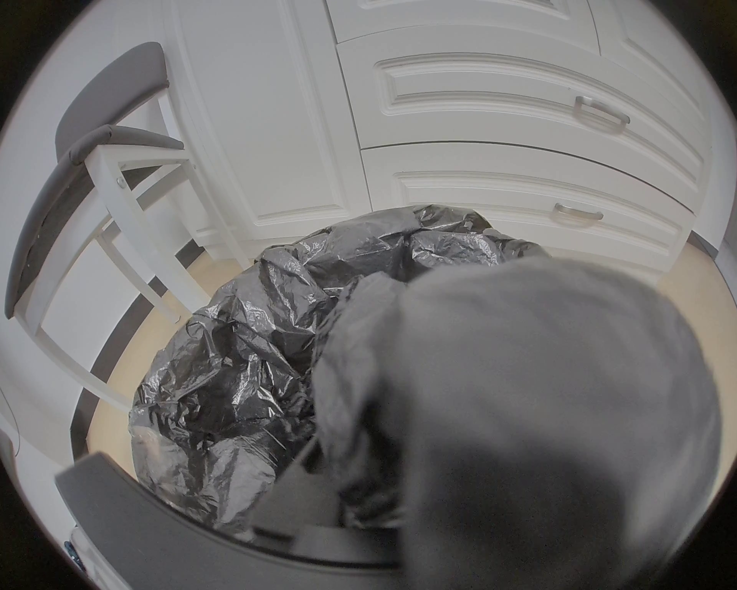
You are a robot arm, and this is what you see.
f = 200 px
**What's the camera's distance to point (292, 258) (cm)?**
12.8 cm.

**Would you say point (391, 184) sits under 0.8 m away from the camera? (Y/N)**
Y.

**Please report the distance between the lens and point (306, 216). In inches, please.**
17.5 in.

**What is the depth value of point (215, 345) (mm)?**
98 mm.

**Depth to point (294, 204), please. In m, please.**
0.425 m.

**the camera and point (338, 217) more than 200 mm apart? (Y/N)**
Y.

